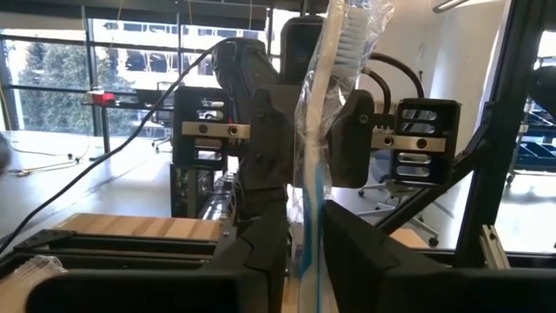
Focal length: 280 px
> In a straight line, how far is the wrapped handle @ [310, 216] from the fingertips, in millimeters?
5 mm
